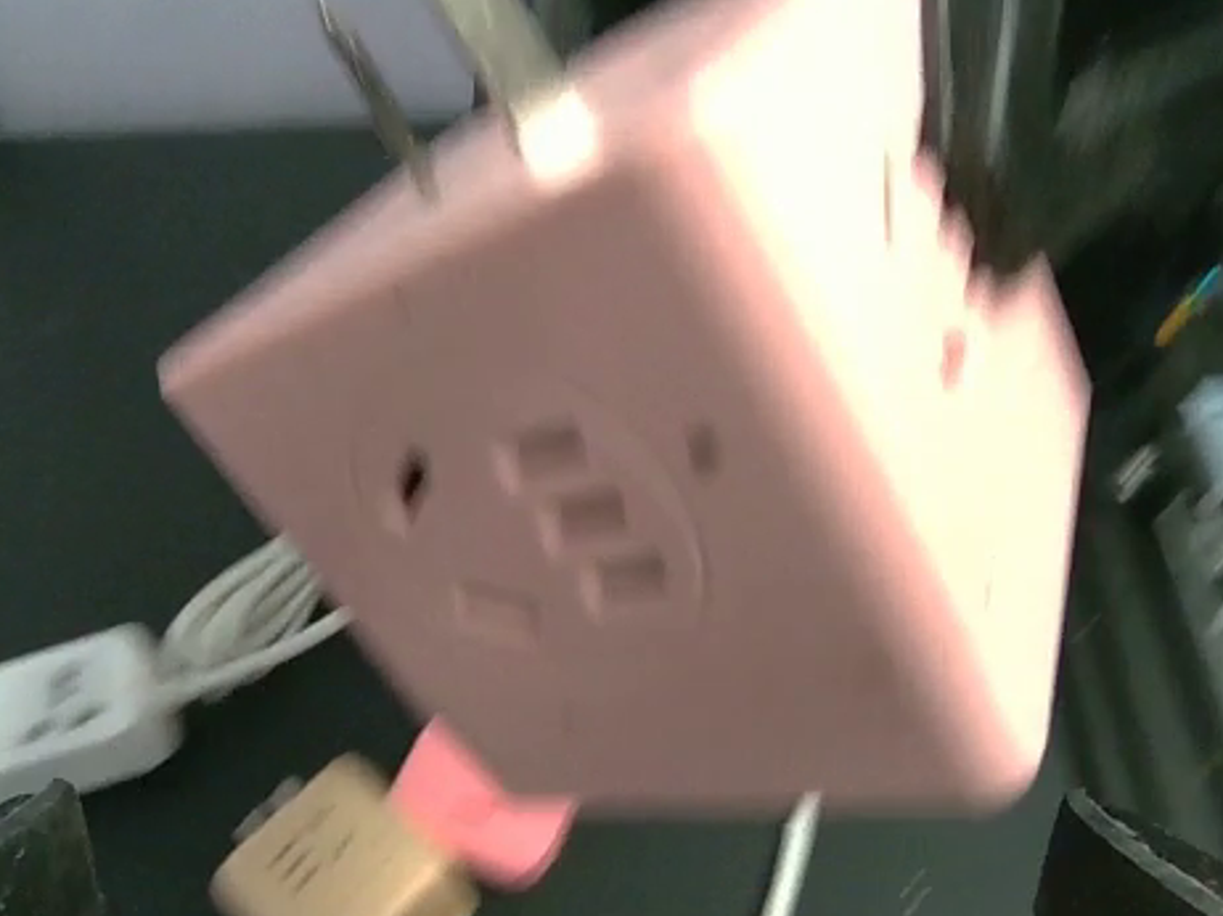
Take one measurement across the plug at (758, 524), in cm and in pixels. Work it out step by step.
Actual span: about 6.1 cm
Edge pixels: (523, 132), (929, 809)
Apparent span = sqrt((929 - 523)^2 + (809 - 132)^2) = 789 px
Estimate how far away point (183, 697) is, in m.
0.414
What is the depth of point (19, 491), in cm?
53.1
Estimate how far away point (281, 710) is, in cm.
43.5
